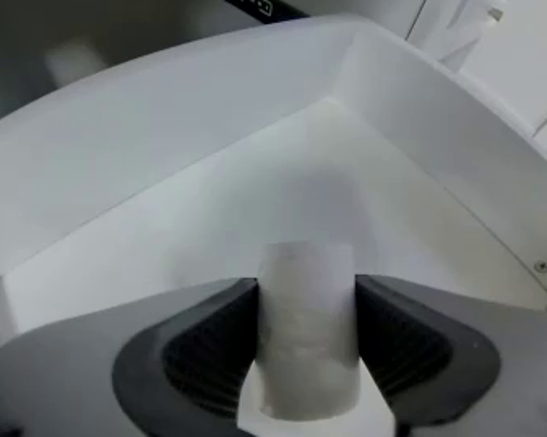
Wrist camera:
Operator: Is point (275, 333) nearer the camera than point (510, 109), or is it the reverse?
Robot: point (275, 333)
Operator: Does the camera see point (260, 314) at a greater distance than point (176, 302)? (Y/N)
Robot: Y
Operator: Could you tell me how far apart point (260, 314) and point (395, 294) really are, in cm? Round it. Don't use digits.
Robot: six centimetres
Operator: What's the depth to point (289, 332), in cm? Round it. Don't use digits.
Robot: eleven centimetres
